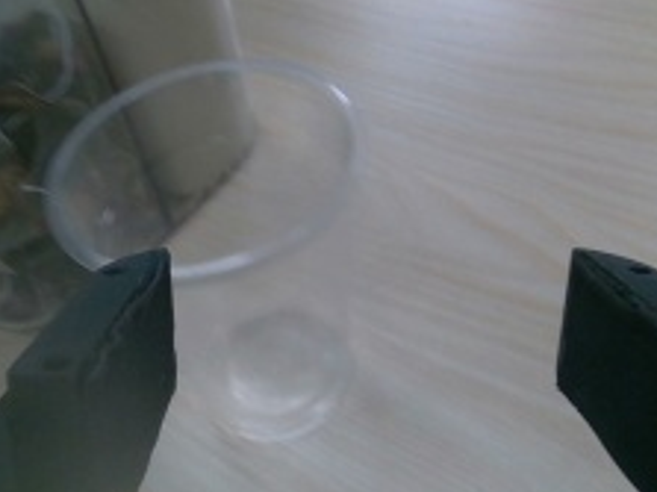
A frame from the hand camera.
distance from camera to point (125, 45)? [m]
Answer: It's 0.205 metres away.
Determine whether point (142, 107) is located at a distance greater than 0.5 metres from the camera. Answer yes or no.
Answer: no
Which sits further from the lens, point (584, 234) or point (304, 484)?
Answer: Point (584, 234), it's more distant.
